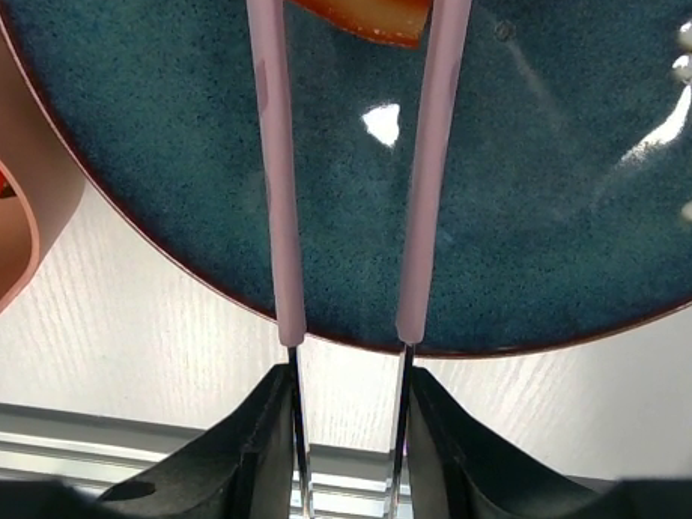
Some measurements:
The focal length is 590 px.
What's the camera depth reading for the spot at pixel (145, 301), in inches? Looks like 9.2 inches.
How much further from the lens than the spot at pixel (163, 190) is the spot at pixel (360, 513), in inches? Around 6.3 inches deeper.
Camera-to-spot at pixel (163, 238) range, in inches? About 6.9 inches.
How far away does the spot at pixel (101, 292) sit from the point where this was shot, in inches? Approximately 9.2 inches.
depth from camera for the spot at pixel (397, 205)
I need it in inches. Its depth is about 7.1 inches.
